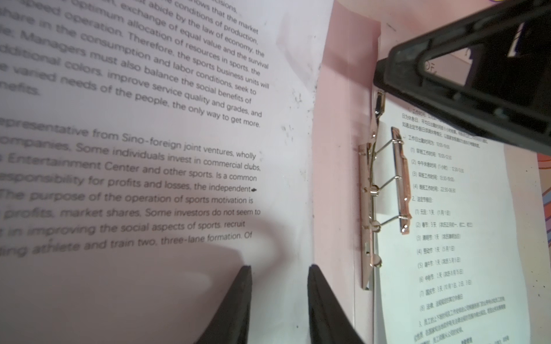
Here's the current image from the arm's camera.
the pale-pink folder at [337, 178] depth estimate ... 13.3 cm
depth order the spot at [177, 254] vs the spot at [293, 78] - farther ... the spot at [293, 78]
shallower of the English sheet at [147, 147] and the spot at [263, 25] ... the English sheet at [147, 147]
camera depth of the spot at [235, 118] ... 10.3 cm
